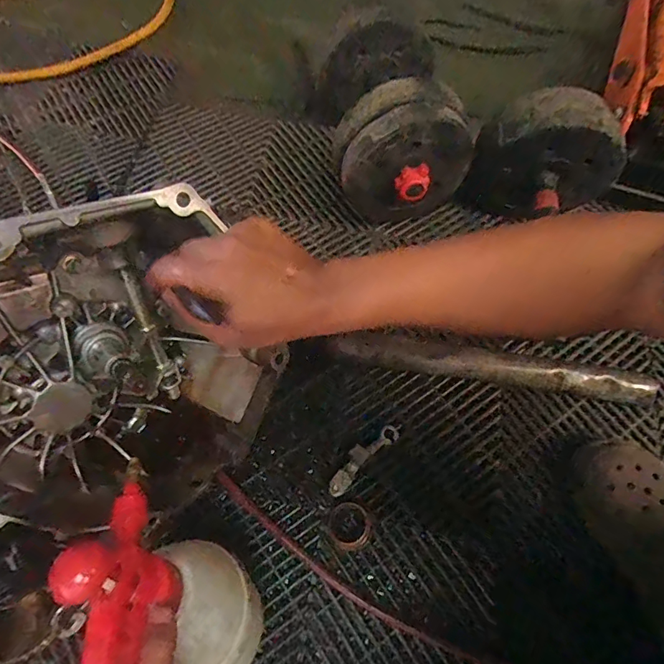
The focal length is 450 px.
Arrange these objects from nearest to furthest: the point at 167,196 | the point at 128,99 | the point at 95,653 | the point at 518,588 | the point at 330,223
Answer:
the point at 95,653
the point at 167,196
the point at 518,588
the point at 330,223
the point at 128,99

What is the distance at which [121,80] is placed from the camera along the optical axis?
779 mm

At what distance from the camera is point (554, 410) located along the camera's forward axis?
0.57 meters

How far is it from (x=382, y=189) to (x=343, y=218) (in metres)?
0.10

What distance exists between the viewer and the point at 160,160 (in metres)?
0.72

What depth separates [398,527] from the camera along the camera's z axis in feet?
1.73

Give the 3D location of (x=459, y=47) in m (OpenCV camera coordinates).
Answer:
(0.247, -0.552, 0.873)

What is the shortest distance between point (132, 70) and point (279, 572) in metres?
0.83

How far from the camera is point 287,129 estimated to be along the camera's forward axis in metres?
0.75

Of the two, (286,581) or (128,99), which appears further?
(128,99)

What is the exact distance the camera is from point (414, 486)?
54.0 cm

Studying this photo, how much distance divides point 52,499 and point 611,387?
62.3 cm

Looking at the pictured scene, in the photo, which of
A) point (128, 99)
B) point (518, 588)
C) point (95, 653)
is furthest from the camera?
point (128, 99)

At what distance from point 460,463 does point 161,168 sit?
623mm

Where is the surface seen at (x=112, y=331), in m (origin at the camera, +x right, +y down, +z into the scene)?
(-0.223, 0.000, 0.458)

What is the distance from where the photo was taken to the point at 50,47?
0.80 metres

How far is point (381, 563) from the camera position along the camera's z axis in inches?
20.14

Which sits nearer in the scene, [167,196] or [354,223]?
[167,196]

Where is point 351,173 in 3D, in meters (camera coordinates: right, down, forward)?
(0.025, -0.205, 0.582)

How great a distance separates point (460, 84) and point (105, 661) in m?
1.11

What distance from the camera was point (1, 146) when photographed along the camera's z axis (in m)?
0.71

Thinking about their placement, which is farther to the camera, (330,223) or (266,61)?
(266,61)

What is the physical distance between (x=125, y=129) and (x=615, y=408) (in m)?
0.84
